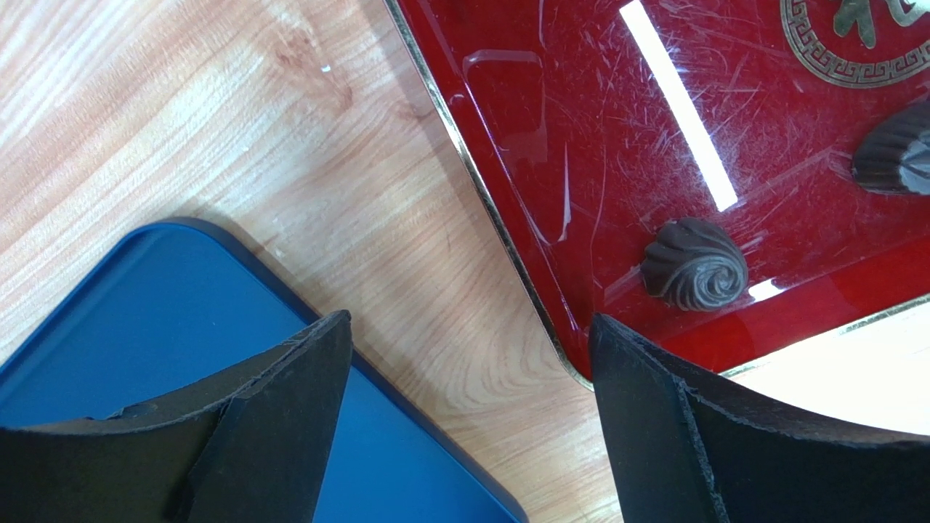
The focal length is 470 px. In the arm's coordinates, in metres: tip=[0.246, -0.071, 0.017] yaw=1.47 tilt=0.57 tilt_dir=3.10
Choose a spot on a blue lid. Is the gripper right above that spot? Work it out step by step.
Blue lid: pixel (163, 360)
Where the gripper would land: (470, 312)
Gap right in the picture ≈ -0.110 m
Gap up in the picture ≈ -0.021 m
Picture right, in the arm's axes = (cos(yaw), sin(yaw)) = (cos(1.47), sin(1.47)) = (0.101, 0.995)
Picture up, in the arm's axes = (-sin(yaw), cos(yaw)) = (-0.995, 0.101)
Move = gap right × picture right + gap up × picture up = -0.110 × (0.101, 0.995) + (-0.021) × (-0.995, 0.101) = (0.010, -0.112) m
Target = tip + move = (0.246, -0.071) + (0.010, -0.112) = (0.256, -0.183) m
Length of the move = √(0.010² + (-0.112)²) = 0.112 m
Lined up (within 0.02 m)? 0.112 ≥ 0.02, so no
